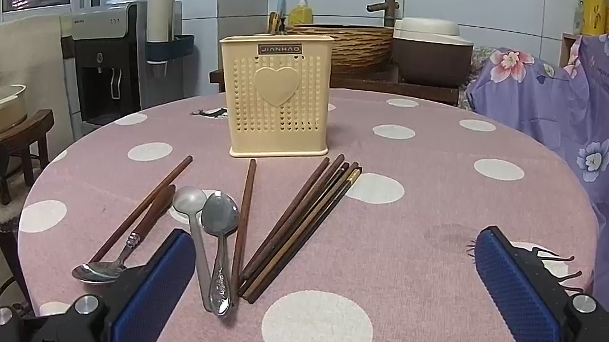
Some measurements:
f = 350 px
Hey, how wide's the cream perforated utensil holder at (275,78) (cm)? 13
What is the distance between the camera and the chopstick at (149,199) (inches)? 13
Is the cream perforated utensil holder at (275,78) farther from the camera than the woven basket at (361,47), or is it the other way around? woven basket
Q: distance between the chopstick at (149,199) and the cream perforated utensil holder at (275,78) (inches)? 8
